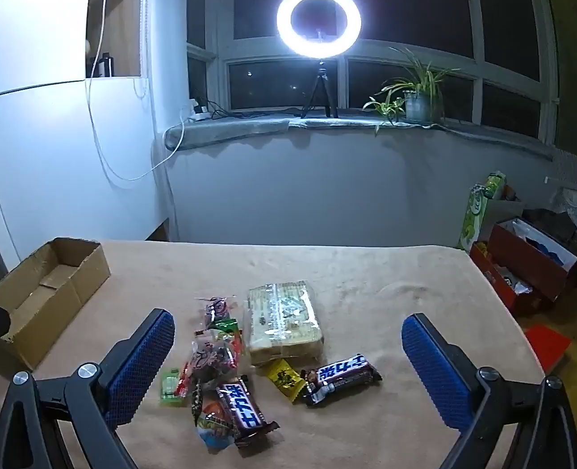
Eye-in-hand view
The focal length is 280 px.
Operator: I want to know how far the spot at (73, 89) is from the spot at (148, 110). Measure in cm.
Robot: 35.9 cm
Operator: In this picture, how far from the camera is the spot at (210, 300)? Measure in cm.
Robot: 38.4 cm
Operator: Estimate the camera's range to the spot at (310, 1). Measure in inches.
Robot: 26.0 in
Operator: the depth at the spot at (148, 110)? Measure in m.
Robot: 0.772 m
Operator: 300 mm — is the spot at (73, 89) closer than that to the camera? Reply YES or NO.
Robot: NO
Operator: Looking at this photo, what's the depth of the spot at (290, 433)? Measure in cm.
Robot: 21.3 cm
